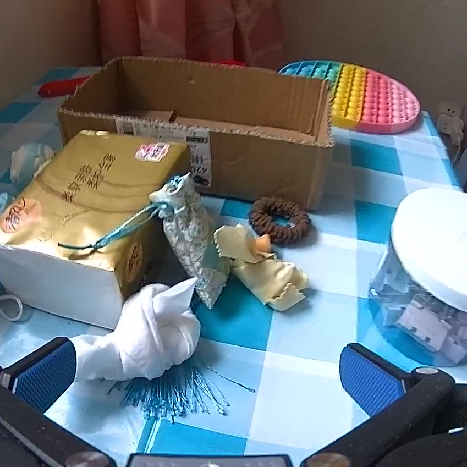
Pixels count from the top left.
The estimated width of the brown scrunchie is 48 millimetres.
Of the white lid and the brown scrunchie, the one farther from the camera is the brown scrunchie.
